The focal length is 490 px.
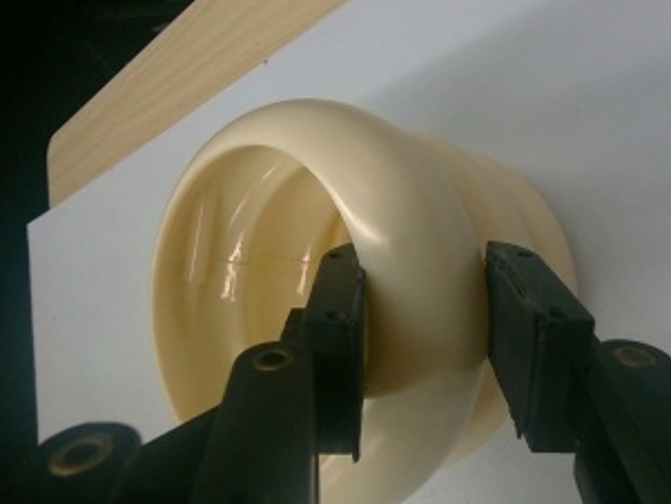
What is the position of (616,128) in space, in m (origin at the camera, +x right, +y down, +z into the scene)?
(0.091, -0.040, 0.148)

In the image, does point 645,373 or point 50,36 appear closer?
point 645,373

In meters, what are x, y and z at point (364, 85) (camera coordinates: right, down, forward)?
(0.014, -0.076, 0.223)

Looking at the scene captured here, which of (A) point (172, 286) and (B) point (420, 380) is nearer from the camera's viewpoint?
(B) point (420, 380)

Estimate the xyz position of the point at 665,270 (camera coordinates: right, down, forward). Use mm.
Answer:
(101, 6, 138)

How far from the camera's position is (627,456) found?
0.051 metres

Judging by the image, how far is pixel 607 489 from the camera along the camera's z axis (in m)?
0.057

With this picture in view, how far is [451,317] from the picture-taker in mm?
87

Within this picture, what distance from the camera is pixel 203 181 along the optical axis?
129 mm

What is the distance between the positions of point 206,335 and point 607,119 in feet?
0.474

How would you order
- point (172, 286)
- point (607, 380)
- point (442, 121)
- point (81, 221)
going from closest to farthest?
point (607, 380) < point (172, 286) < point (442, 121) < point (81, 221)

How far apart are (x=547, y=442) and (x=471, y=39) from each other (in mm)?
161

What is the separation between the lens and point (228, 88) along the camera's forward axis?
29.8 centimetres

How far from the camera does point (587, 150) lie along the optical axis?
0.155 m

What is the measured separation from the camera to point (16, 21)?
3.800ft

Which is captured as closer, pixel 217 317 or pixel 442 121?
pixel 217 317

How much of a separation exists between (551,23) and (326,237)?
110 millimetres

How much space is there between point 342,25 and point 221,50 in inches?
5.12

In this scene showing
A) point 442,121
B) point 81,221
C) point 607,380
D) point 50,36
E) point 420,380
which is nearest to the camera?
point 607,380

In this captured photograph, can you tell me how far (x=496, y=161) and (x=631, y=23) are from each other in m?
0.060

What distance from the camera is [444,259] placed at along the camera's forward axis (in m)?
0.087

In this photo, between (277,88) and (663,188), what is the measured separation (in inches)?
7.69

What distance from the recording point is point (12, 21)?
115.5cm
